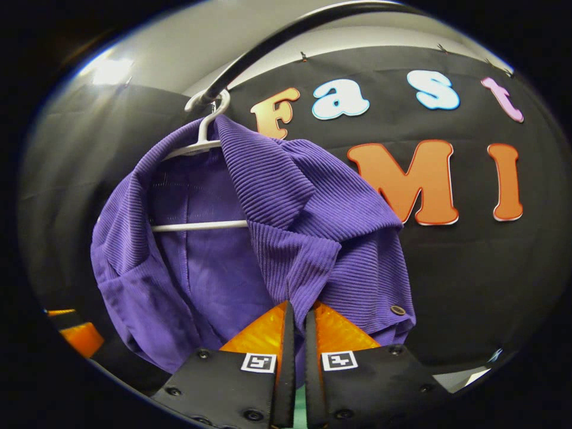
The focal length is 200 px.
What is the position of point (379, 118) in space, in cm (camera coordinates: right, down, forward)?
(33.7, -40.4, 56.2)

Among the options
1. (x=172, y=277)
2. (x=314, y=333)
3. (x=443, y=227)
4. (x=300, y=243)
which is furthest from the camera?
(x=443, y=227)

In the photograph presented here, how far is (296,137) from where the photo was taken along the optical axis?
73.3cm

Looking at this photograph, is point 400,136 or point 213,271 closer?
point 213,271

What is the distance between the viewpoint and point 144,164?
0.166 m

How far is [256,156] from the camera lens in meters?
0.160

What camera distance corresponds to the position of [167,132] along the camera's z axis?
0.773 meters

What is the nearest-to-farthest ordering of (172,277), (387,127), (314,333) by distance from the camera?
1. (314,333)
2. (172,277)
3. (387,127)

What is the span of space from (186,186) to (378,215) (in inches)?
9.00

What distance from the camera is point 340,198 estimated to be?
175mm

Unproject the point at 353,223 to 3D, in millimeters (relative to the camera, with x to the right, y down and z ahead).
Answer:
(58, 9, 158)

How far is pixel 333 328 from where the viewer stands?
0.094 metres

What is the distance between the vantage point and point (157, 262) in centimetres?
19.2

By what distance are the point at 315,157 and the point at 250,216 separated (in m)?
0.087

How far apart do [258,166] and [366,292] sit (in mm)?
156

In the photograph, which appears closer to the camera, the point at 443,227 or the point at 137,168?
the point at 137,168

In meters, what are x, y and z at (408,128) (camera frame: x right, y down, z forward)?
(0.425, -0.351, 0.508)

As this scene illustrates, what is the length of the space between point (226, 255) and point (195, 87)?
2.130 m

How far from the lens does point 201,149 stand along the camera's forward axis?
19.6cm

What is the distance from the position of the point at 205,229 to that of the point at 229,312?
0.129 m

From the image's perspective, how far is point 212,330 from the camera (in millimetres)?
220

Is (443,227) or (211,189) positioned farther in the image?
(443,227)

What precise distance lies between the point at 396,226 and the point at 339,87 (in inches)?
30.78
